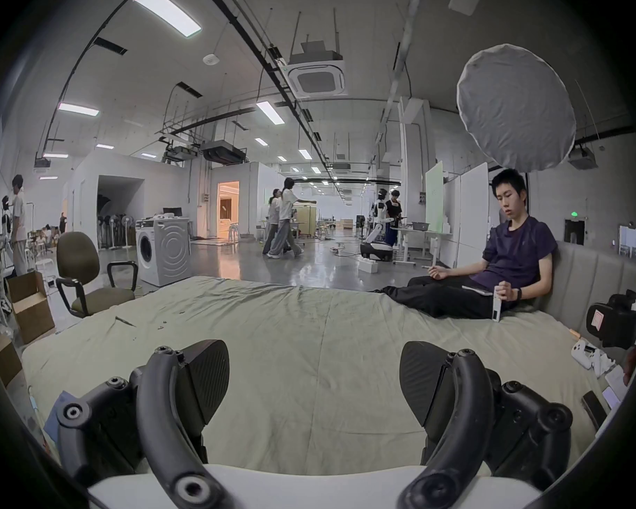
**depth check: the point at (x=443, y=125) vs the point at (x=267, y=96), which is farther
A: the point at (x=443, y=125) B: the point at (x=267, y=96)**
A

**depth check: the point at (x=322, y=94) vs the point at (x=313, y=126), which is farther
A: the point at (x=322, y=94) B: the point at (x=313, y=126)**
B

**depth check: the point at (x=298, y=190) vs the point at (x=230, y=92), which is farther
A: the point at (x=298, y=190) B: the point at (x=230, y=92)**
A

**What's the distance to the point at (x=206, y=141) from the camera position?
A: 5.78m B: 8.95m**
A

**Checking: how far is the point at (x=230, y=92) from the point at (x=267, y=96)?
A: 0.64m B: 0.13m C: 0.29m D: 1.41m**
D

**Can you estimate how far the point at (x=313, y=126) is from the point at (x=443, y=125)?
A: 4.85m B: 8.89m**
A

